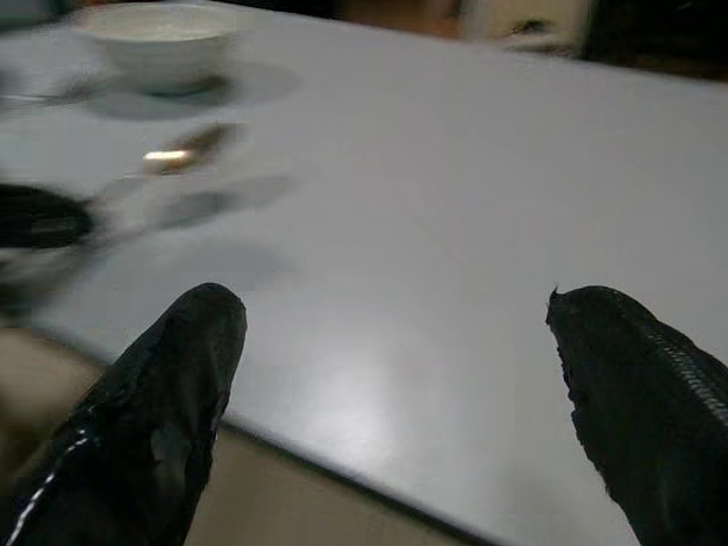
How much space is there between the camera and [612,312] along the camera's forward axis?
0.263ft

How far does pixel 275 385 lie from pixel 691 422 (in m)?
0.17

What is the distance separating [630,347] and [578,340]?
0.01m

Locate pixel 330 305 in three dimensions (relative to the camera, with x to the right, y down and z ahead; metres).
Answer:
(-0.018, 0.017, 0.253)

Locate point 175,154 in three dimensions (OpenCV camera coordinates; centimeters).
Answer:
(-11.3, -7.1, 28.2)

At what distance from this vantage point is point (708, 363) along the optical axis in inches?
2.61

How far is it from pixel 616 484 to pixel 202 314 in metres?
0.08

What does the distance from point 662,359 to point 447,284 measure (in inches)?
7.97

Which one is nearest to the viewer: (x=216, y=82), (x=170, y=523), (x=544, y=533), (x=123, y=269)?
(x=170, y=523)

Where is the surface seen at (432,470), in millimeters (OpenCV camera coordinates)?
(27, 77, 184)

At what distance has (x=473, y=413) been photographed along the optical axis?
20.4 cm

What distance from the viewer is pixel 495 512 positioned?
17.3 centimetres

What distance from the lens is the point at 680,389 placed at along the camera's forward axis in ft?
0.21

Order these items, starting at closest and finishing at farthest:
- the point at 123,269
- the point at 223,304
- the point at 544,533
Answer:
the point at 223,304 < the point at 544,533 < the point at 123,269

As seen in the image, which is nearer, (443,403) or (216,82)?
(443,403)

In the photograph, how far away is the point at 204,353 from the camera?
0.08 metres

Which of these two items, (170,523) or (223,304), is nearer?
(170,523)

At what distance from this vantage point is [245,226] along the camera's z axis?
301 millimetres

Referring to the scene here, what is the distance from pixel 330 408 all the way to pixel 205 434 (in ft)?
0.43

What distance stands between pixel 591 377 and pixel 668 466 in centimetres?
2.0

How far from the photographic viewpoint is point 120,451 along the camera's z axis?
0.200 feet

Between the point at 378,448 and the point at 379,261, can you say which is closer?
the point at 378,448

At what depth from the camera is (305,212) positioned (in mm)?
319
